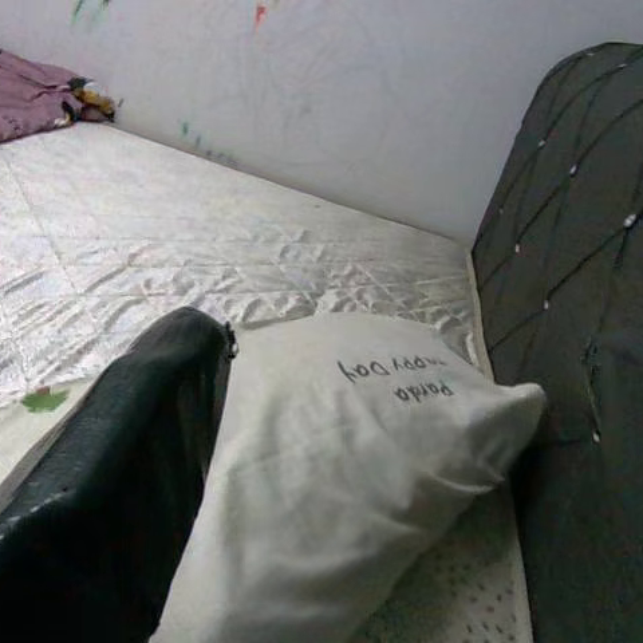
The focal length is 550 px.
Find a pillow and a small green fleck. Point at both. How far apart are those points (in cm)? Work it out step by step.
Pillow: pixel (361, 436), depth ~ 46.5 cm
Small green fleck: pixel (39, 402), depth ~ 43.4 cm
Offset across the image ~ 25.9 cm
Depth offset = 46.5 - 43.4 = 3.1 cm
Distance = sqrt(offset across the image**2 + depth offset**2) = sqrt(25.9**2 + 3.1**2) = 26.1 cm
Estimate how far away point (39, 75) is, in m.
1.391
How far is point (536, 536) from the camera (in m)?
0.590
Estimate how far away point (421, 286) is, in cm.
115.1
